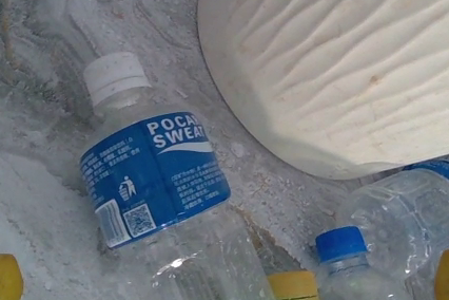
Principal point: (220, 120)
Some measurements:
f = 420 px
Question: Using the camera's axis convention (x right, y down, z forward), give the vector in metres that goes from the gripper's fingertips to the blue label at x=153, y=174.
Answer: [-0.030, -0.012, 0.083]

